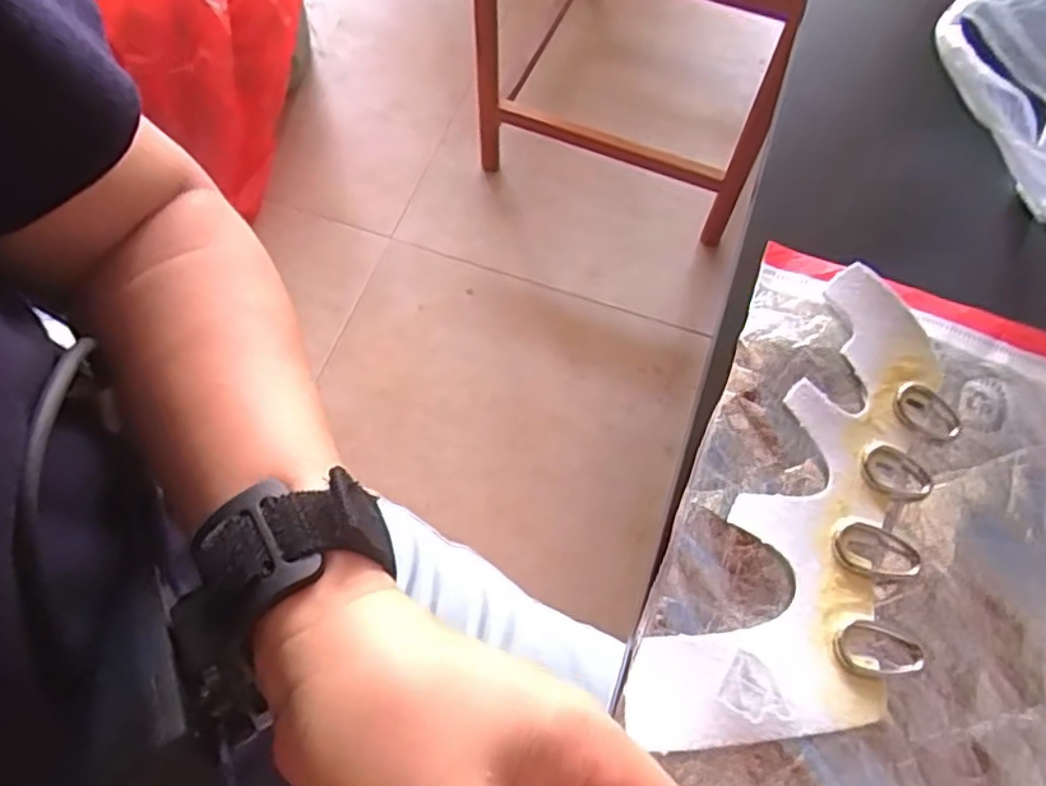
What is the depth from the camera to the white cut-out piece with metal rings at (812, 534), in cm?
28.5
